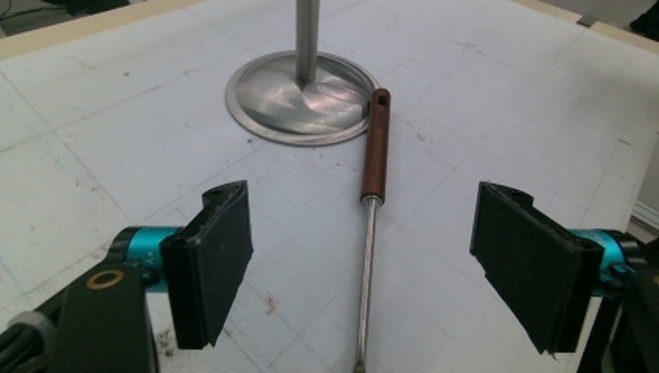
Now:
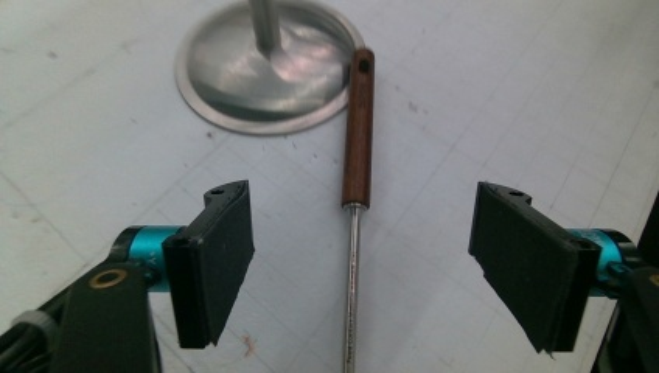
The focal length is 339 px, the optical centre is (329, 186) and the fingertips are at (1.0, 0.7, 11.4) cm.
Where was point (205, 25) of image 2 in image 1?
[253, 66]
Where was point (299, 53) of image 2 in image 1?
[325, 94]
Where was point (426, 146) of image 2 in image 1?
[432, 166]
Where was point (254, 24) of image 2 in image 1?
[296, 62]
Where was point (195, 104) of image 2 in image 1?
[239, 118]
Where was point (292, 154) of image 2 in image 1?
[319, 161]
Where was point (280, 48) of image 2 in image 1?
[313, 86]
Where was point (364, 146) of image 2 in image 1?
[381, 155]
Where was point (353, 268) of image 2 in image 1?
[370, 245]
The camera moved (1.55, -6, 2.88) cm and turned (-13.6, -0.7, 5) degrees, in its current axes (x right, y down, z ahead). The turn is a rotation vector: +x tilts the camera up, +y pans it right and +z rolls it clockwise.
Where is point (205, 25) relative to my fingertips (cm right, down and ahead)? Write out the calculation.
Match in image 1: (253, 66)
Lens distortion: small
Without the rotation = (253, 66) rotated by (13.6, 0.7, -5) degrees = (233, -26)
Parallax in y = -26 − 25 = -51 px
Pixels from centre = -26 − 186 = -212 px
Depth = (focal length × move down − pixels from centre × move ahead) / parallax = (339 × (-6) − (-212) × 2.88) / (-51) = (-2034 − (-610.56)) / (-51) = -1423.44 / (-51) = 27.9 cm
Right of the camera ≈ -10.3 cm
Down from the camera ≈ -13.3 cm
Offset = (right, down, depth) − fingertips = (-10.3, -13.3, 27.9) − (1.0, 0.7, 11.4) = (-11.3, -14.0, 16.5) cm
Between the fingers? no
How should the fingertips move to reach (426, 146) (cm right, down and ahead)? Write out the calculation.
Match in image 1: (432, 166)
Lens distortion: small
Without the rotation = (432, 166) rotated by (13.6, 0.7, -5) degrees = (436, 73)
Parallax in y = 73 − 146 = -73 px
Pixels from centre = 73 − 186 = -113 px
Depth = (focal length × move down − pixels from centre × move ahead) / parallax = (339 × (-6) − (-113) × 2.88) / (-73) = (-2034 − (-325.44)) / (-73) = -1708.56 / (-73) = 23.4 cm
Right of the camera = (x − centre x) × depth / focal length = (426 − 329) × 23.4 / 339 = 6.7 cm
Down from the camera = (y − centre y) × depth / focal length = (146 − 186) × 23.4 / 339 = -2.8 cm
Offset = (right, down, depth) − fingertips = (6.7, -2.8, 23.4) − (1.0, 0.7, 11.4) = (5.7, -3.5, 12.0) cm
Between the fingers? no
